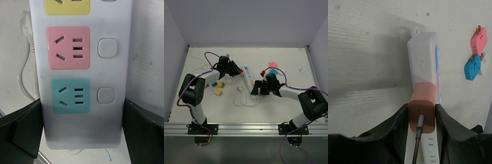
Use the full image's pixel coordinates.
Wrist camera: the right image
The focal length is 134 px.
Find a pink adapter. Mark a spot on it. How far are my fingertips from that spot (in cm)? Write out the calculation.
Where the fingertips would meet: at (422, 105), depth ≈ 14.8 cm
Pink adapter: at (479, 40), depth ≈ 34.9 cm
Ahead = object depth − fingertip depth = 34.9 − 14.8 = 20.1 cm
Right of the fingertips ≈ 13.7 cm
Down from the fingertips ≈ -13.8 cm
Straight-line distance = √(ahead² + right² + down²) = √(20.1² + 13.7² + (-13.8)²) = 28.0 cm
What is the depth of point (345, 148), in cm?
4.0
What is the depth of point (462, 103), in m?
0.407
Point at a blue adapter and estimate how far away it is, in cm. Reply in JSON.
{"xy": [472, 67], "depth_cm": 35.8}
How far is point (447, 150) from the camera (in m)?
0.069
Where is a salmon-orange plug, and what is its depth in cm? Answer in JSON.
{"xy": [422, 108], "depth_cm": 12.7}
